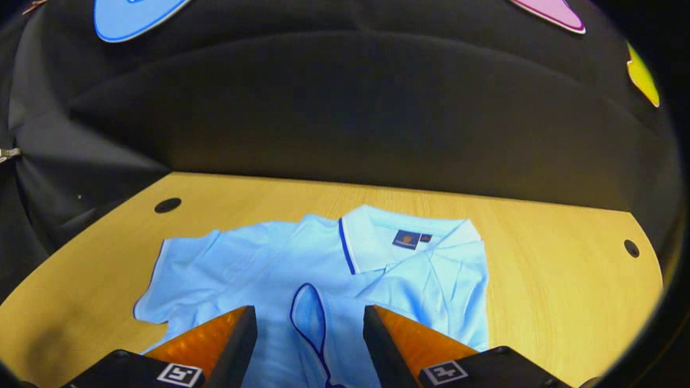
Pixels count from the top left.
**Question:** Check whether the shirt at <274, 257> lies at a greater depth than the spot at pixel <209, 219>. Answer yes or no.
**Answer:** no

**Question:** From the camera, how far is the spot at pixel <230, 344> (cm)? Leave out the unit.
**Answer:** 8.9

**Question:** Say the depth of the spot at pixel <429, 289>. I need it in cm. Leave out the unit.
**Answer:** 21.6

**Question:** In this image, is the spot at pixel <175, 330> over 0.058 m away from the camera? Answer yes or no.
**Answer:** yes

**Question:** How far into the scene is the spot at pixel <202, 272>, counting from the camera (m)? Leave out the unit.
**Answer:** 0.216

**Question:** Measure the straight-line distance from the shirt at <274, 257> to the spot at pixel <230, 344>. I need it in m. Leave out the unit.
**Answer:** 0.166

